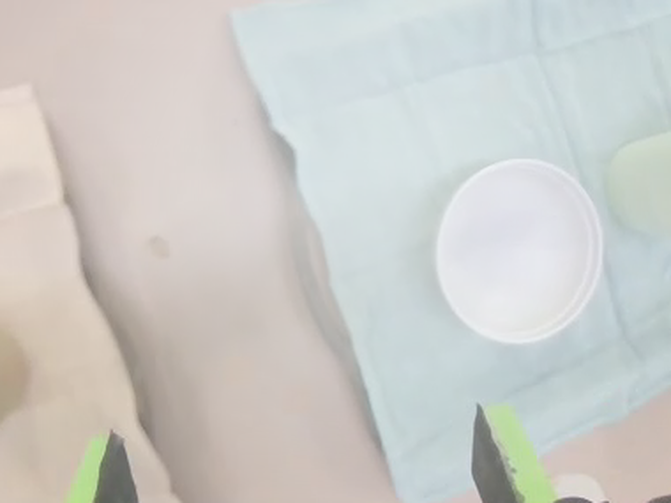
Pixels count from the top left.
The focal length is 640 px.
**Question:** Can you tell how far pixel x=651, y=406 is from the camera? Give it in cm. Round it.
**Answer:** About 48 cm.

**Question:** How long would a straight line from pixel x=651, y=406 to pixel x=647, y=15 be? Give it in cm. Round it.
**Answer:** About 31 cm.

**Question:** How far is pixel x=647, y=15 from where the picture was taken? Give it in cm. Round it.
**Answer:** About 44 cm.

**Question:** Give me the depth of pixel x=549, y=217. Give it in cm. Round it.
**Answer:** About 42 cm.

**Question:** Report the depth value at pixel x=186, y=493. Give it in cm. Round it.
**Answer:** About 42 cm.

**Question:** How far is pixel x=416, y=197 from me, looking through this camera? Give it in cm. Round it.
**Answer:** About 42 cm.

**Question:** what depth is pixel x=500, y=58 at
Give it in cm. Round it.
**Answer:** About 43 cm.

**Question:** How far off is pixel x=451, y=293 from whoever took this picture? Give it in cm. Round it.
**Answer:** About 39 cm.

